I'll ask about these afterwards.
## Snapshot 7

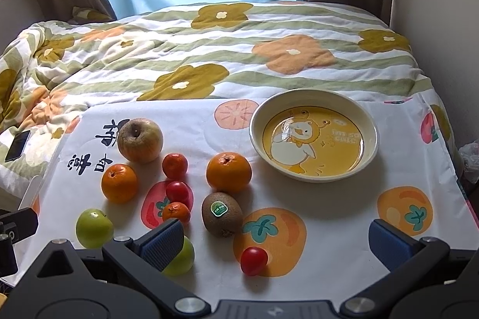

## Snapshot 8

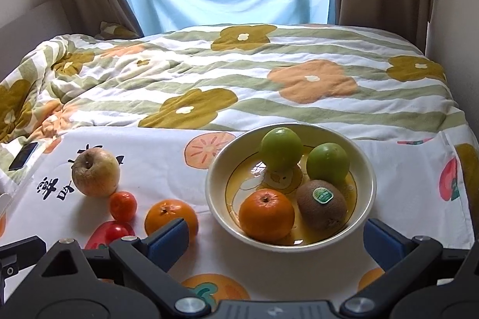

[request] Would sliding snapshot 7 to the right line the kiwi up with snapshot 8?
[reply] Yes.
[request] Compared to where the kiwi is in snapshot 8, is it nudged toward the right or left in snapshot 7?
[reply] Left.
